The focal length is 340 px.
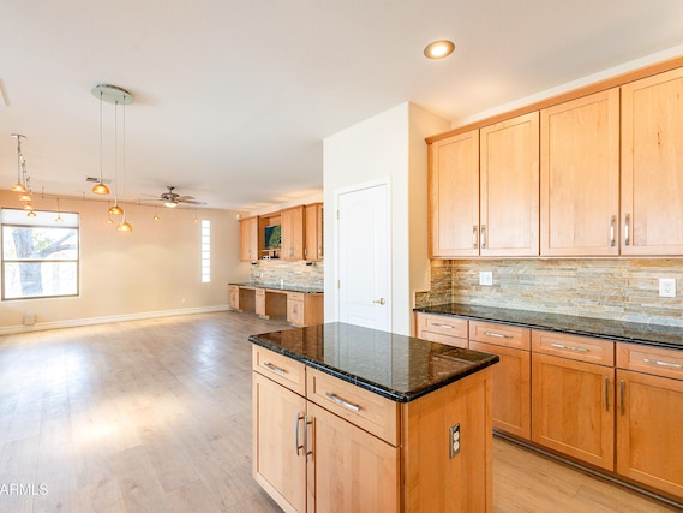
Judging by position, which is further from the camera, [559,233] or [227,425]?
[227,425]

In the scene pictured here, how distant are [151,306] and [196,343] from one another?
10.3ft

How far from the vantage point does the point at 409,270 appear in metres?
2.99

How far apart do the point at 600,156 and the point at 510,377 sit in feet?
5.42

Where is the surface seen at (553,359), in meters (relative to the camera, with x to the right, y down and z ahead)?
(1.43, 0.69, 2.24)

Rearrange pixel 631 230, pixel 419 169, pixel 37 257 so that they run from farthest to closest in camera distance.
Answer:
pixel 37 257, pixel 419 169, pixel 631 230

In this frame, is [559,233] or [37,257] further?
[37,257]

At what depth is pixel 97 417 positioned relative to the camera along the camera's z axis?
10.1ft

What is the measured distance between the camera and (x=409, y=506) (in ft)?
3.95

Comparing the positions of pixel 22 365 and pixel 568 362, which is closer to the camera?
pixel 568 362

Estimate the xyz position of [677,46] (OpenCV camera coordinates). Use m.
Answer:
(2.19, -1.37, 2.16)

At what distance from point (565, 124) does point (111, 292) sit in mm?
8624

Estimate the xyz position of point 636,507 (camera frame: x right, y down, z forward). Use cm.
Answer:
(166, 141, 187)

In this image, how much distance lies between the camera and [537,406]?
2.32m

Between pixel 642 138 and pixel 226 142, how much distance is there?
379 cm

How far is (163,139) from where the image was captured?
12.6ft

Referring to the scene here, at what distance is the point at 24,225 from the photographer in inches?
260

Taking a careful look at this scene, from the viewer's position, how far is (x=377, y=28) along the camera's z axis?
200 centimetres

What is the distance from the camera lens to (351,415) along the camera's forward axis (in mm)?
1388

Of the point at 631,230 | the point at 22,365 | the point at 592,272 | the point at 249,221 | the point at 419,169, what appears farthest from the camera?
the point at 249,221

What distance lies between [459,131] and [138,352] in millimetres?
5308

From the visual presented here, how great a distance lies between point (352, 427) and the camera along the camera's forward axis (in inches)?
54.4

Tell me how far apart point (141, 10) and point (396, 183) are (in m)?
2.12
